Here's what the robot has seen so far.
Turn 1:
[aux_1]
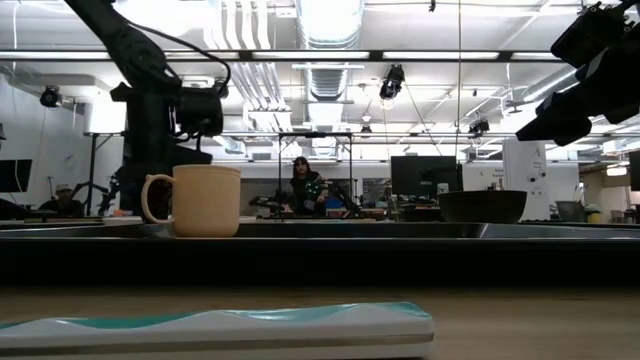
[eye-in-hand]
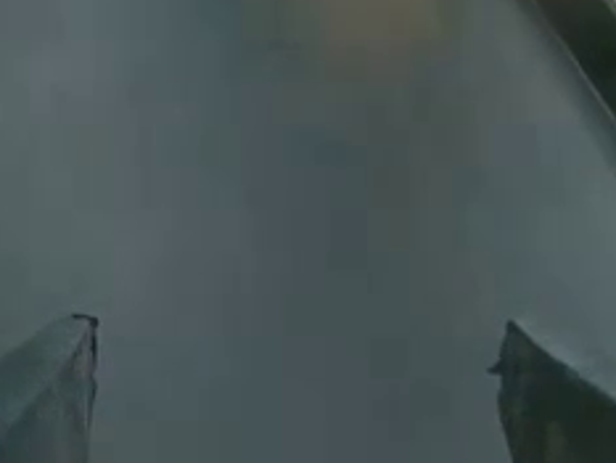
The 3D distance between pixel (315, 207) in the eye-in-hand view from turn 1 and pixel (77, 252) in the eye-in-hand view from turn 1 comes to 83 millimeters.
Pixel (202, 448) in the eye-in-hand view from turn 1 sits 236 millimeters from the camera.
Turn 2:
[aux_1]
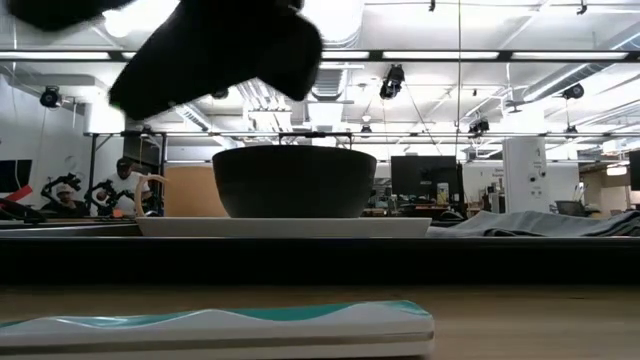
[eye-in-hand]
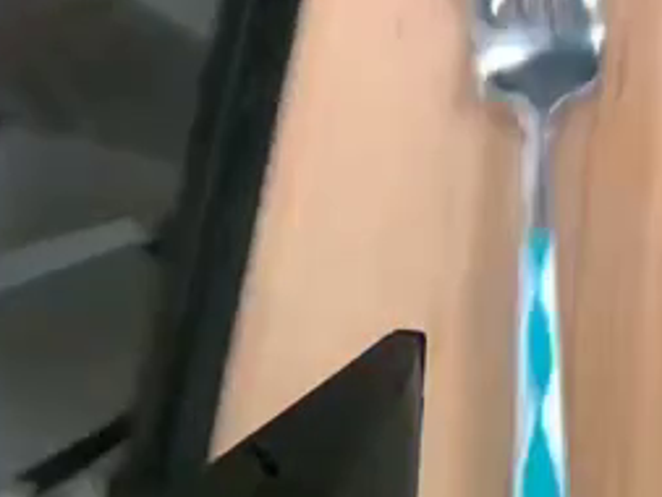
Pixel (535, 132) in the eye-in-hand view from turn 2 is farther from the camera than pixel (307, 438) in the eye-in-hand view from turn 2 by 96 millimeters.
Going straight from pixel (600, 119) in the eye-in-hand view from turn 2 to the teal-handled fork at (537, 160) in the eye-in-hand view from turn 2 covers 16 millimeters.
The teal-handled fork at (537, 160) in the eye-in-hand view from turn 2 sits 172 millimeters from the camera.
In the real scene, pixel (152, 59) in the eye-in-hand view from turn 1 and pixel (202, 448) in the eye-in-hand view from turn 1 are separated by 186 millimeters, point to point.
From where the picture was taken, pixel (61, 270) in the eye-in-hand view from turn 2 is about 1247 millimeters away.
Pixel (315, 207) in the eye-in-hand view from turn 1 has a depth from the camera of 298 millimeters.
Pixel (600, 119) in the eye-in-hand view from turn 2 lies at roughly 170 millimeters from the camera.
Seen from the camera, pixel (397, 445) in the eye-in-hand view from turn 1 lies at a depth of 235 millimeters.
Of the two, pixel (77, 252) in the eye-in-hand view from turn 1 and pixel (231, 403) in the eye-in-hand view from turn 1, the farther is pixel (77, 252) in the eye-in-hand view from turn 1.
